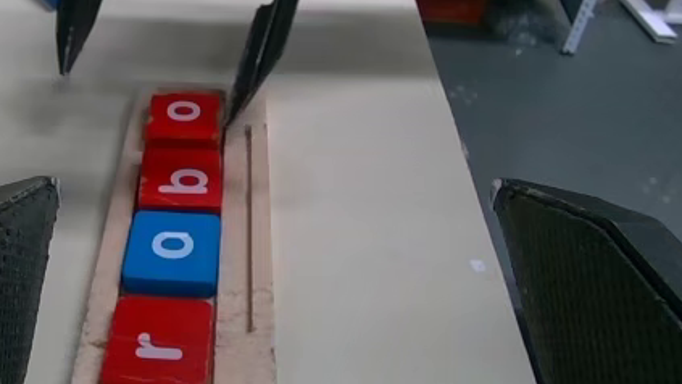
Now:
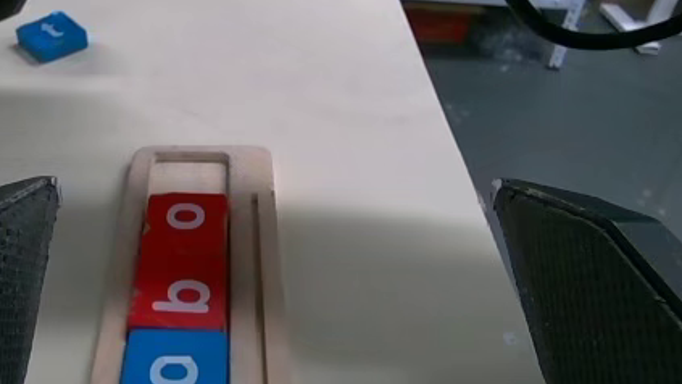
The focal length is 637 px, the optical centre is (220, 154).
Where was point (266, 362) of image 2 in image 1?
[252, 263]
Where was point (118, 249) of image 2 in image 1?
[122, 166]
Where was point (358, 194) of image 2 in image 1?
[348, 130]
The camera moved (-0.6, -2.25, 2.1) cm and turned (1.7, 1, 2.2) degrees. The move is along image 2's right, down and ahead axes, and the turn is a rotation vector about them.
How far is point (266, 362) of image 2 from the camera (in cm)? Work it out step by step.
Same point in image 1: (252, 263)
Lens distortion: small
Without the rotation = (252, 263) rotated by (-1.7, -1, -2.2) degrees = (246, 281)
Disparity in y = 281 - 362 = -81 px
Pixels from centre = 281 - 154 = 127 px
Depth = (focal length * move down - pixels from centre * move ahead) / disparity = (637 * (-2.25) - 127 * 2.1) / (-81) = (-1433.25 - 266.7) / (-81) = -1699.95 / (-81) = 21.0 cm
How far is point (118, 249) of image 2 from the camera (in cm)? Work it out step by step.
Same point in image 1: (122, 166)
Lens distortion: small
Without the rotation = (122, 166) rotated by (-1.7, -1, -2.2) degrees = (111, 189)
Disparity in y = 189 - 249 = -60 px
Pixels from centre = 189 - 154 = 35 px
Depth = (focal length * move down - pixels from centre * move ahead) / disparity = (637 * (-2.25) - 35 * 2.1) / (-60) = (-1433.25 - 73.5) / (-60) = -1506.75 / (-60) = 25.1 cm
